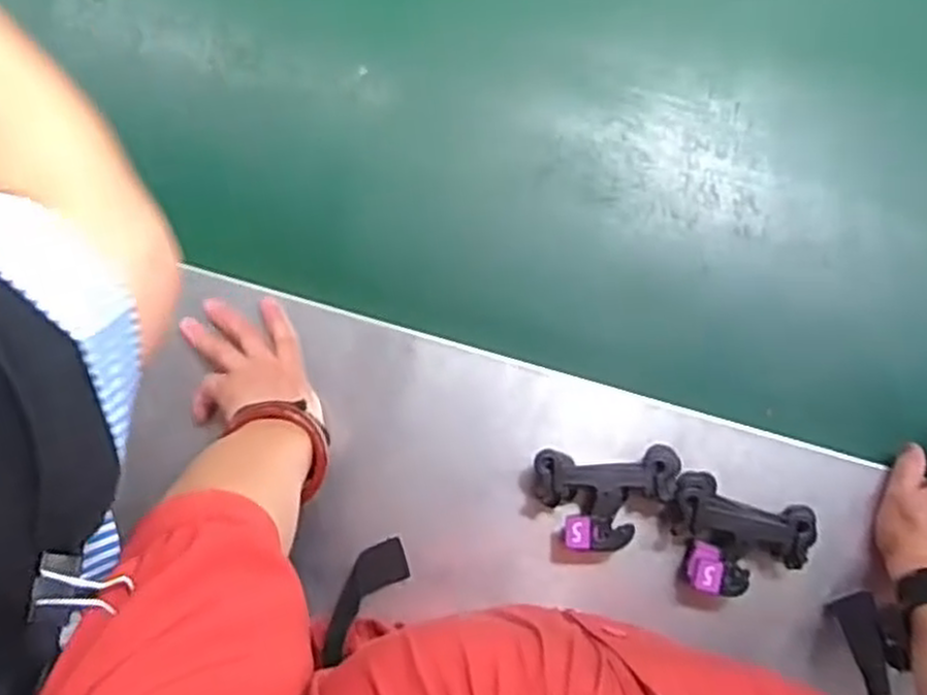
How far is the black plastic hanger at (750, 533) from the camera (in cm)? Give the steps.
Opposite edges: (671, 530), (817, 531)
Real span ≈ 11.2 cm
Span in pixels = √((817 - 671)² + (531 - 530)²) = 146 px
Focal length ≈ 810 px
Depth = focal length · real span / span in pixels = 810 · 11.2 / 146 = 62.1 cm
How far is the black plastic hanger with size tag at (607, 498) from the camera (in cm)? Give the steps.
Opposite edges: (532, 492), (675, 492)
Real span ≈ 10.9 cm
Span in pixels = 675 - 532 = 143 px
Depth = focal length · real span / span in pixels = 810 · 10.9 / 143 = 61.7 cm
